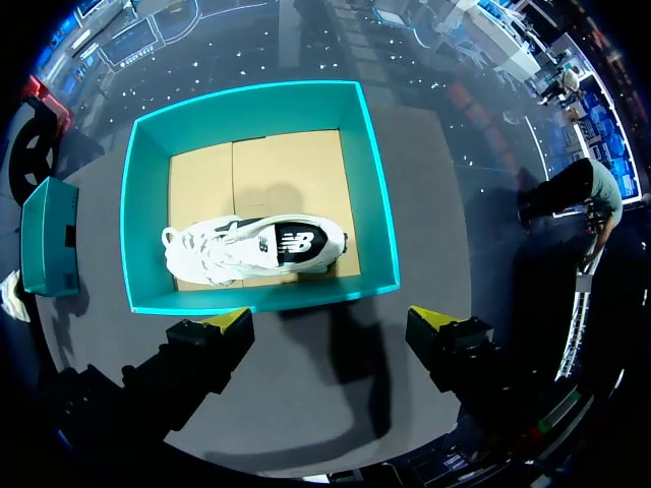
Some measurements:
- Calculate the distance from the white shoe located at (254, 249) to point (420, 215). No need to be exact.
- 33 cm
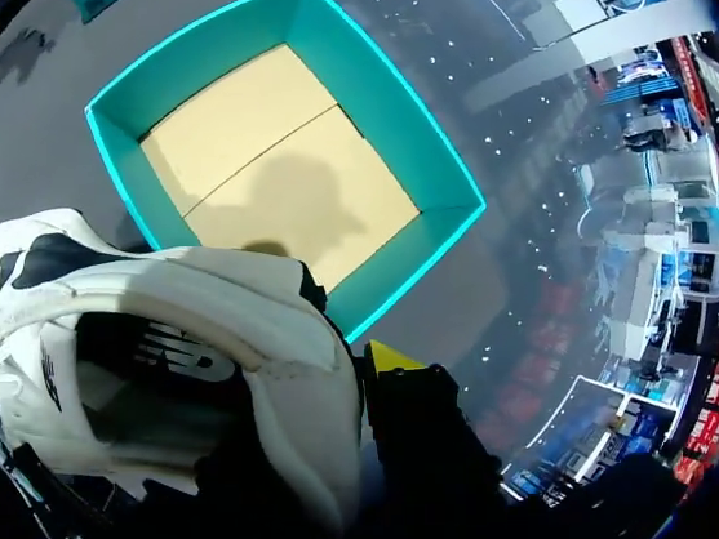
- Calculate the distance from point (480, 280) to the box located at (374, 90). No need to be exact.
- 38 cm
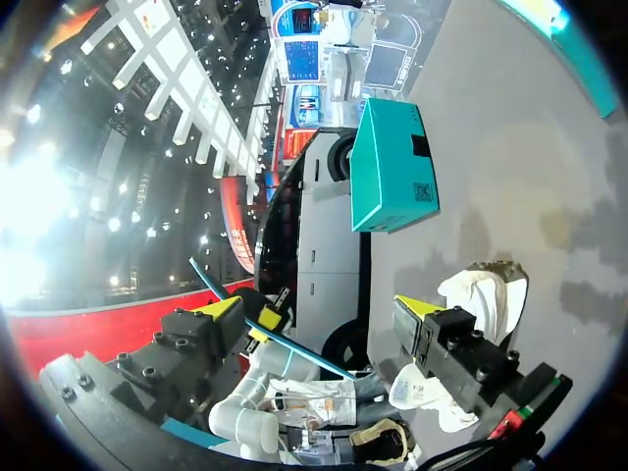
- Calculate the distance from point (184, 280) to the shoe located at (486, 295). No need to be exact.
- 681 cm
